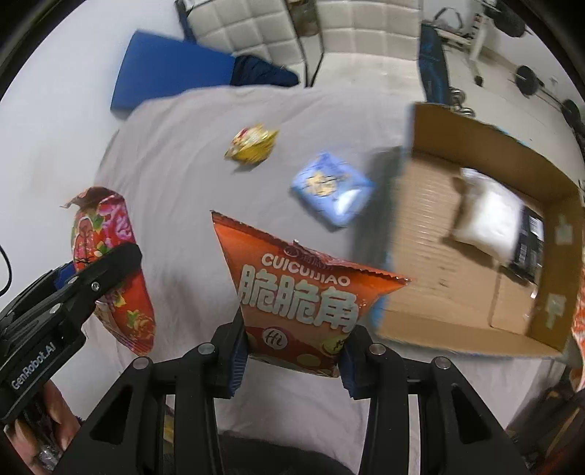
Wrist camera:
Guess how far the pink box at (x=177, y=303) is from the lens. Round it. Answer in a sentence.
I don't see any pink box in this image.
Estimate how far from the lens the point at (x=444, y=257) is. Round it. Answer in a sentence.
Looking through the camera, the point at (x=444, y=257) is about 26cm away.
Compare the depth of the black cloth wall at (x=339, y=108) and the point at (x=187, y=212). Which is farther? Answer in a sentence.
There isn't a black cloth wall in this view.
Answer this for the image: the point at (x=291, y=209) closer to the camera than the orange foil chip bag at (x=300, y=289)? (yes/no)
No.
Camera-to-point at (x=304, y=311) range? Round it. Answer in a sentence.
The distance between the lens and the point at (x=304, y=311) is 8cm.
